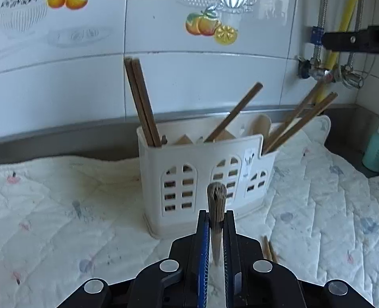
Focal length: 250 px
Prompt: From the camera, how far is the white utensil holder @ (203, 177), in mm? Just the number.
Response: 296

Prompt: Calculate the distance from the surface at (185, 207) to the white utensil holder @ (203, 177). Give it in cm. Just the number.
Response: 4.9

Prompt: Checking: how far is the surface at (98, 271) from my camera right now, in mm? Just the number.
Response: 267

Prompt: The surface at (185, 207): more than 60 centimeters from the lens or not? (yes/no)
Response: no

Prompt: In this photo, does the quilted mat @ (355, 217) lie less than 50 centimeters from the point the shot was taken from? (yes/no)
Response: yes

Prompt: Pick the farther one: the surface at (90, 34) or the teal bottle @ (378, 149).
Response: teal bottle @ (378, 149)

